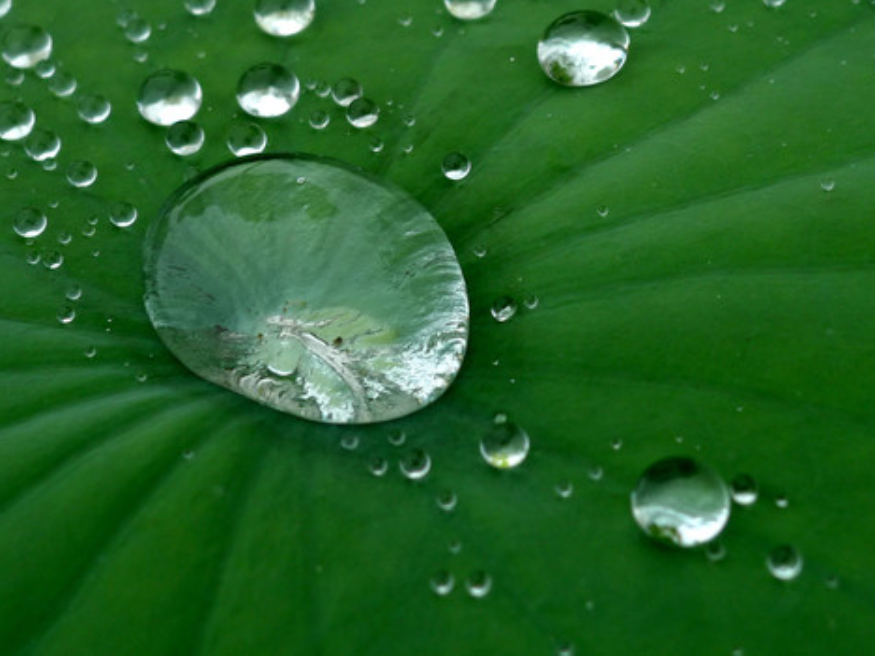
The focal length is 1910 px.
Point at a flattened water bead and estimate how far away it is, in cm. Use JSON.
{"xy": [309, 290], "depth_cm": 11.4}
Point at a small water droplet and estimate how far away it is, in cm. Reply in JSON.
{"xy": [681, 501], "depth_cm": 10.4}
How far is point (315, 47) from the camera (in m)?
0.124
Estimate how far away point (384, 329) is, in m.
0.112
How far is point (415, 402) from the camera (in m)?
0.109
